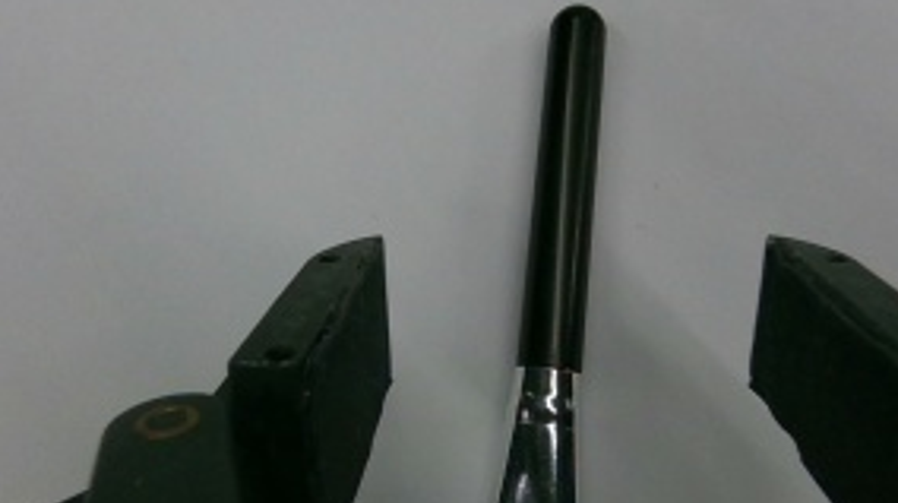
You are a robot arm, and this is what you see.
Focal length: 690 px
the black handle depth (from camera):
133 mm.
the black handle measured length:
71 mm.
the black handle aperture needed:
11 mm.
